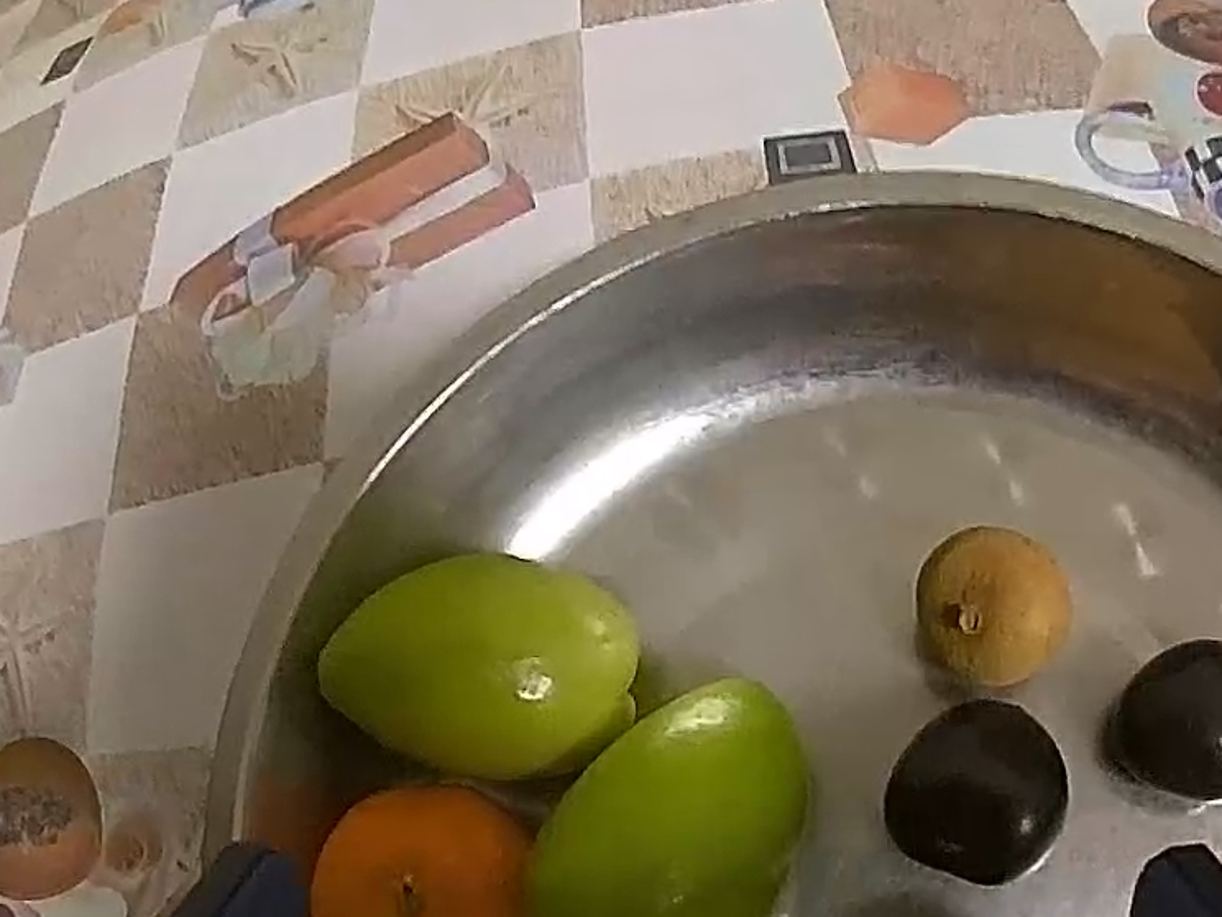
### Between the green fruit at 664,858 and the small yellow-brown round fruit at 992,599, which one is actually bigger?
The green fruit

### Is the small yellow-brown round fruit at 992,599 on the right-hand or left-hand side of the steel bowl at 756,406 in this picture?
Right

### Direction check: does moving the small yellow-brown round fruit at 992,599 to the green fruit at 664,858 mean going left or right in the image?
Left

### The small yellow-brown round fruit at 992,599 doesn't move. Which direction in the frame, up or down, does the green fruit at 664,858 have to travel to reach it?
Up

